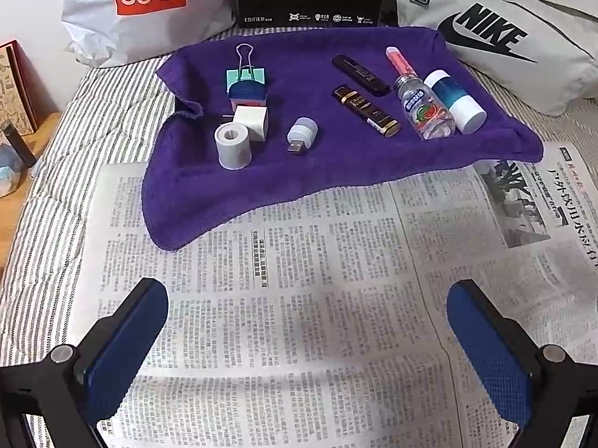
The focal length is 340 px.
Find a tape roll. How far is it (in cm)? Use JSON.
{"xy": [231, 135], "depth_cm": 28.5}
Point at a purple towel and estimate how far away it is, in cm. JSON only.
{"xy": [189, 195], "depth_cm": 23.8}
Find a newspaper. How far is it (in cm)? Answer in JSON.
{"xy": [308, 377], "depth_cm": 19.2}
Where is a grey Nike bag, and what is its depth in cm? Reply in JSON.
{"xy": [518, 15], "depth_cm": 33.3}
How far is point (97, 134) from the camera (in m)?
0.321
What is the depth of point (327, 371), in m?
0.195
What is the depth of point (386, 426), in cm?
17.0
